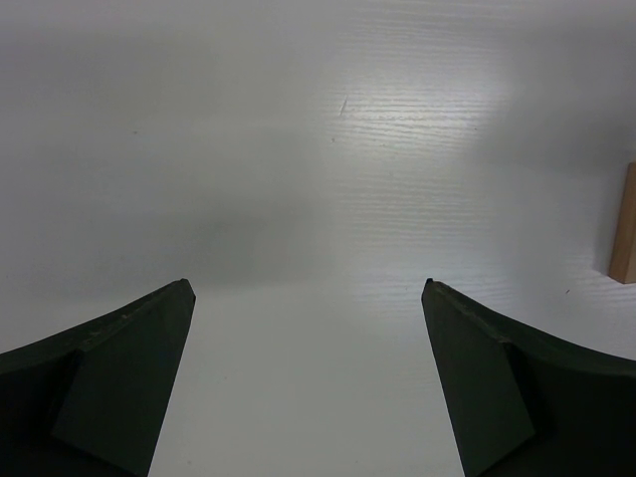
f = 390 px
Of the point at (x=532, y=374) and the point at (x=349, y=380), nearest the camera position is the point at (x=532, y=374).
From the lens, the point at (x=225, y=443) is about 31.2 cm away.
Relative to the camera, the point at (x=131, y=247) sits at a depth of 25.3 cm.
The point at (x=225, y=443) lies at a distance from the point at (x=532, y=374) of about 30.0 cm.
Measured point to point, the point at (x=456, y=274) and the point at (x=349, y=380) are 11.5 cm apart.
